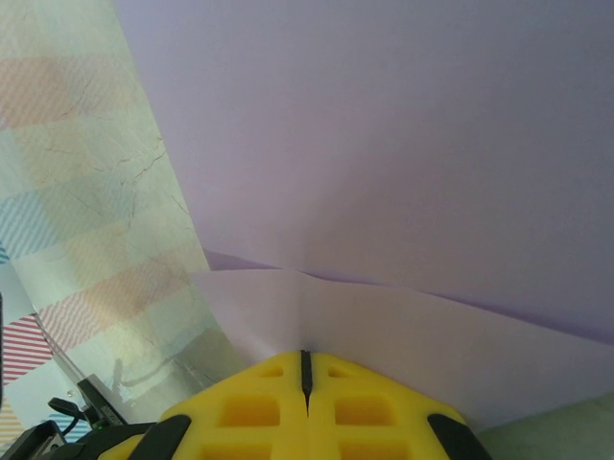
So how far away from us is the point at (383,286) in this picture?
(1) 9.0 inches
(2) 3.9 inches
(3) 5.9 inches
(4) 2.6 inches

(4) 2.6 inches

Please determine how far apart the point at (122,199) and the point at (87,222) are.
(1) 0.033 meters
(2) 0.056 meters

(2) 0.056 meters

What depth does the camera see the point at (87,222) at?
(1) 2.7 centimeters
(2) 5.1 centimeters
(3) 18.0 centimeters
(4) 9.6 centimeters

(3) 18.0 centimeters

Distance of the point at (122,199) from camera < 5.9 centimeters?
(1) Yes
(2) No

(2) No

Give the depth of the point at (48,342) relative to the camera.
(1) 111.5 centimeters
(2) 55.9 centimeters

(2) 55.9 centimeters

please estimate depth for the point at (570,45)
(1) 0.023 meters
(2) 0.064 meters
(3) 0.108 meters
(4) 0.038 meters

(4) 0.038 meters

